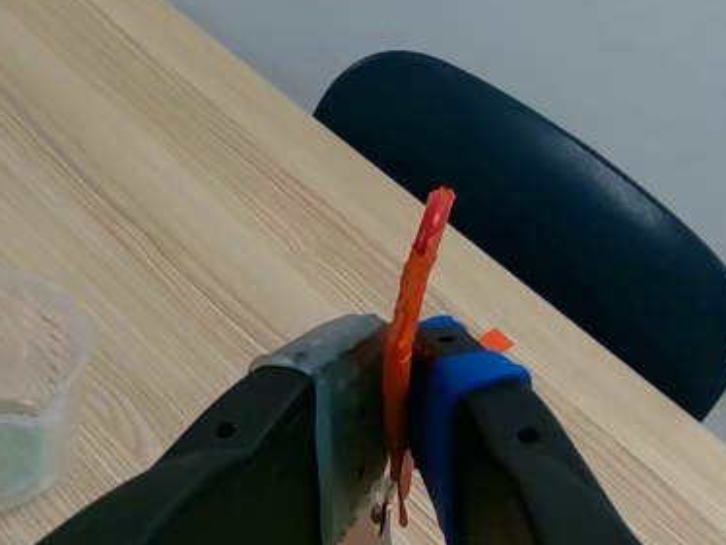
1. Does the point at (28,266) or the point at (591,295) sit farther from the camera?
the point at (591,295)
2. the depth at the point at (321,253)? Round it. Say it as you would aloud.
fifty-seven centimetres
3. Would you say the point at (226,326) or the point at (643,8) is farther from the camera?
the point at (643,8)
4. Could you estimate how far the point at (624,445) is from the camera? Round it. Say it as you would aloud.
fifty centimetres
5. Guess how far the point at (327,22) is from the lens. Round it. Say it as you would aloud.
ninety-four centimetres
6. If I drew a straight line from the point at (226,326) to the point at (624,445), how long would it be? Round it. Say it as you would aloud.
twenty-eight centimetres
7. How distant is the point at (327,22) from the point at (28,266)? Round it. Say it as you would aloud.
fifty-six centimetres
